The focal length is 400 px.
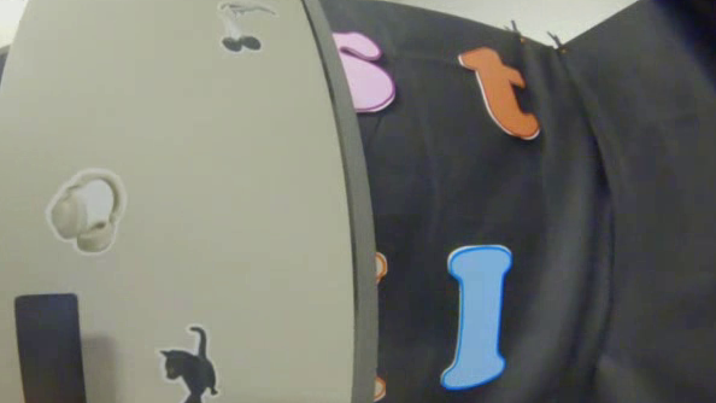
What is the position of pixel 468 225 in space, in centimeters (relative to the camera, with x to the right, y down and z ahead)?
(22.3, 4.0, 75.6)

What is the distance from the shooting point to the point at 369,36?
2.669ft

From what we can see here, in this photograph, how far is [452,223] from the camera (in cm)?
74.7

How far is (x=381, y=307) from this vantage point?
0.68m

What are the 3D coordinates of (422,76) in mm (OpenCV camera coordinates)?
(164, -309, 813)

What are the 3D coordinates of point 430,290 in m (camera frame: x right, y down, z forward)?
(0.144, 0.176, 0.710)

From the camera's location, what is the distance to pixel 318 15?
36.9cm

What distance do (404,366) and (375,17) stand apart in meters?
0.84

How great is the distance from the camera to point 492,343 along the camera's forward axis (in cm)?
72.9

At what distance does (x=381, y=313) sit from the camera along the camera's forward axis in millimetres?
675

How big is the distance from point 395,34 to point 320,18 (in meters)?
0.54

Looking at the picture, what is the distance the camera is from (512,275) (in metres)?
0.77

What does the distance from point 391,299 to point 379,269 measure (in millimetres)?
65

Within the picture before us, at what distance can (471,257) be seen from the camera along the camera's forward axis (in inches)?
29.33

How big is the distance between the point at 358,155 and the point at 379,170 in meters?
0.40

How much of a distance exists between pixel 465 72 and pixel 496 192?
0.31 m

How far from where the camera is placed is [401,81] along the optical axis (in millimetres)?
795

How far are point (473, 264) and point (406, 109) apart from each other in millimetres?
359

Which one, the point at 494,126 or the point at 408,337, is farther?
the point at 494,126
